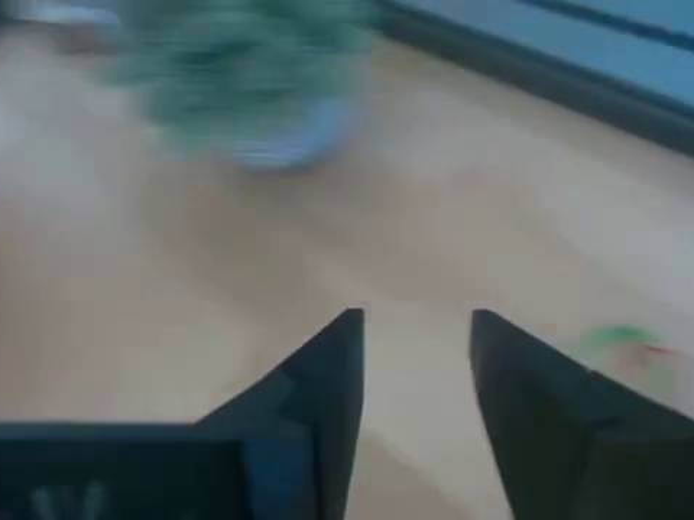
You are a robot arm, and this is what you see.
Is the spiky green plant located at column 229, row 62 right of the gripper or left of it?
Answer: left
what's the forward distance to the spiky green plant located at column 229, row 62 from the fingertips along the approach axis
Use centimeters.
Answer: 15.3 cm
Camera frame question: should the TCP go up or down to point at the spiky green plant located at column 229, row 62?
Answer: up
